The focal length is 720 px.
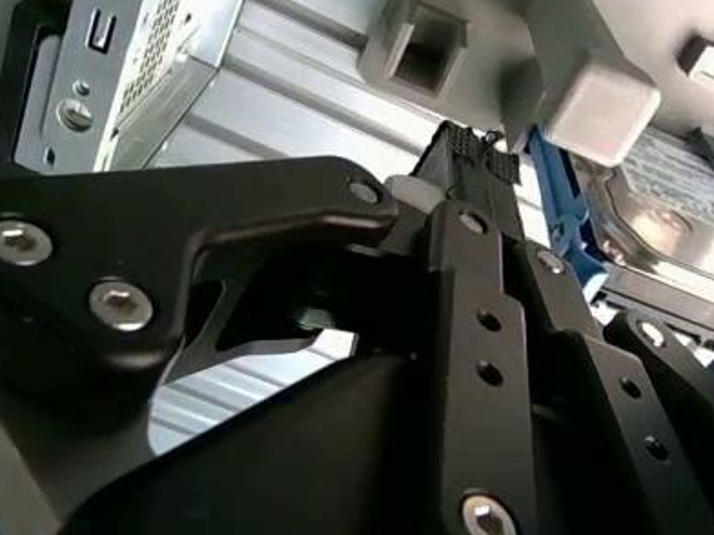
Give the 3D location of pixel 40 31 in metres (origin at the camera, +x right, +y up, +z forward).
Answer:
(-0.082, 0.061, 0.188)

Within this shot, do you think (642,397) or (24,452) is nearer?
(24,452)

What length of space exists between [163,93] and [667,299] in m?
0.221

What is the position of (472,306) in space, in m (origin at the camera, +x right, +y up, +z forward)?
(0.015, -0.005, 0.095)

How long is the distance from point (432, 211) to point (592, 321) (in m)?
0.032

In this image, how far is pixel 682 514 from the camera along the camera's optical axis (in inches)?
2.97

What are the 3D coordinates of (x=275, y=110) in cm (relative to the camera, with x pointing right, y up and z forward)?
(-4.2, 8.3, 37.8)

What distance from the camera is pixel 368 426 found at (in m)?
0.081

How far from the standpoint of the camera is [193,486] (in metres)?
0.066

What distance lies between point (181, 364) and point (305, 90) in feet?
0.958

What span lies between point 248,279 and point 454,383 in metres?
0.035

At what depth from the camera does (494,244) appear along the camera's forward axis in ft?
0.392

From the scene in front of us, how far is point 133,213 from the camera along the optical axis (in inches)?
3.46

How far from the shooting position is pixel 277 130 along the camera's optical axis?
1.261 feet

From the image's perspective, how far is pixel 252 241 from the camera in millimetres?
96

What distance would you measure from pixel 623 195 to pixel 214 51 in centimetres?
20.8

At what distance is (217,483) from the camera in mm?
67

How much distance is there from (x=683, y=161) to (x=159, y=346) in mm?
303

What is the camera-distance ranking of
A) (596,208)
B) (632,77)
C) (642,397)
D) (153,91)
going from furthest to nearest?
(153,91) → (596,208) → (632,77) → (642,397)

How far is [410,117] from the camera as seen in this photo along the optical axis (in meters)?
0.372

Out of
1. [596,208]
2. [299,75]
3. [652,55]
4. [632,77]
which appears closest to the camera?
[632,77]

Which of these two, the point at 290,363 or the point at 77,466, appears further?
the point at 290,363
